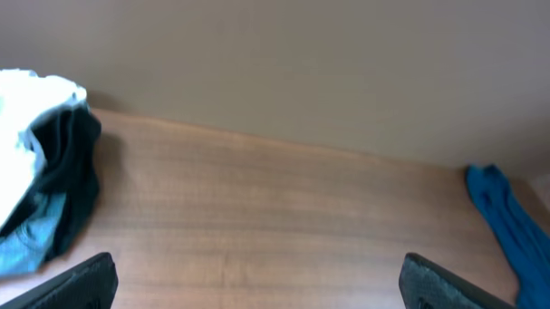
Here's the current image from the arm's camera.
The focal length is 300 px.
> Determine the axial distance between the fingertips and the pale grey-blue garment at pixel (x=13, y=257). Use mm.
207 mm
> to reach the pale grey-blue garment at pixel (x=13, y=257) do the jaws go right?
No
